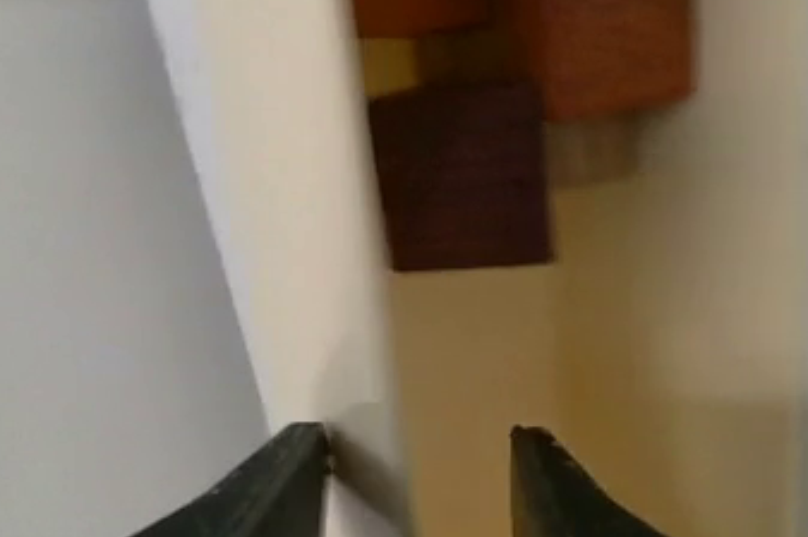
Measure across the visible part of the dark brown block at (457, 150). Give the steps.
Physical span: about 2.8 cm
Opposite edges: (453, 87), (467, 266)
Span in pixels = sqrt((467 - 453)^2 + (266 - 87)^2) = 180 px
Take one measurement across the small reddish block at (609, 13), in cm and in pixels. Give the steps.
Physical span: about 3.1 cm
Opposite edges: (504, 24), (690, 5)
Span in pixels = sqrt((690 - 504)^2 + (24 - 5)^2) = 187 px
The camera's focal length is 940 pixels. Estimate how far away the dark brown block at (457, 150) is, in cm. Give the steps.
Depth = focal length * physical span / span in pixels = 940 * 2.8 / 180 = 14.6 cm
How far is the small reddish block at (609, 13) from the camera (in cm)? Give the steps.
Depth = focal length * physical span / span in pixels = 940 * 3.1 / 187 = 15.6 cm
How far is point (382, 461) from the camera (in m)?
0.13
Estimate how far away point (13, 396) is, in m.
0.54
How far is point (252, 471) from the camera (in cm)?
12.0
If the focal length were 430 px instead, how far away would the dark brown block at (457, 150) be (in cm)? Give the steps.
Depth = focal length * physical span / span in pixels = 430 * 2.8 / 180 = 6.7 cm
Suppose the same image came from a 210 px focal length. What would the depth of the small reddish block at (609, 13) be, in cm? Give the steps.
Depth = focal length * physical span / span in pixels = 210 * 3.1 / 187 = 3.5 cm
